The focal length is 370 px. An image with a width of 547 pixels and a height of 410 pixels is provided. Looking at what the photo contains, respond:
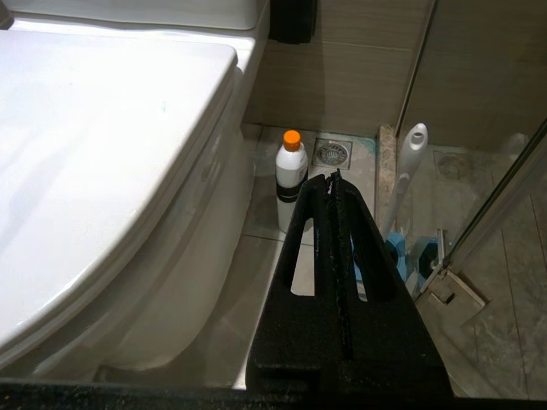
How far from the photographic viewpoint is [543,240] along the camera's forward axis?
2.548 ft

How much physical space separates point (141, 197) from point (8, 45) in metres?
0.34

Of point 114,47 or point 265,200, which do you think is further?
point 265,200

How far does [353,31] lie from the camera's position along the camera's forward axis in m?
0.76

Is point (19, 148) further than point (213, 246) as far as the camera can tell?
No

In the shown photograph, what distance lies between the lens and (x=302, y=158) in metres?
0.67

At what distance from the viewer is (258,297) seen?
749 mm

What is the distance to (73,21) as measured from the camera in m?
0.59

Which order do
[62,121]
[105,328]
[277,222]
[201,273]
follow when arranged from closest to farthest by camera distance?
[105,328]
[62,121]
[201,273]
[277,222]

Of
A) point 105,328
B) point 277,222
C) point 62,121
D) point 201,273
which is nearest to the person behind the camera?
point 105,328

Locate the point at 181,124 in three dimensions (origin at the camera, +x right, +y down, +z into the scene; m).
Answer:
(-0.104, -0.091, 0.419)

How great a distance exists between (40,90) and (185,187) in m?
0.23

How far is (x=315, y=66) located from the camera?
2.781ft

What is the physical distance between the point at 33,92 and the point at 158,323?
1.116 feet

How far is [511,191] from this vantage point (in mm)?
300

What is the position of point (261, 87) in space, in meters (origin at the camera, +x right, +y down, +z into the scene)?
(-0.029, -0.298, 0.927)

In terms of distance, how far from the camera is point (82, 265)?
13.12 inches

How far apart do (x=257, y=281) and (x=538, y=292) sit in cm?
58.4

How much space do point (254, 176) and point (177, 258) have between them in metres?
0.50

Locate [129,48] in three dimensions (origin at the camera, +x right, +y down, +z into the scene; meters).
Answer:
(-0.194, -0.211, 0.500)

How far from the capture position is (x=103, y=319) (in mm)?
345

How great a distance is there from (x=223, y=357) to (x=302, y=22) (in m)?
0.68

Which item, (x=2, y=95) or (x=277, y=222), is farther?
(x=277, y=222)
